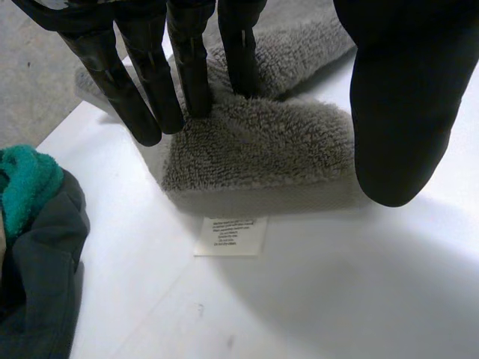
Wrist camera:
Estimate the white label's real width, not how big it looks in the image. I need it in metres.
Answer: 0.023 meters.
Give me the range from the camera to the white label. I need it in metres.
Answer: 0.172 meters.
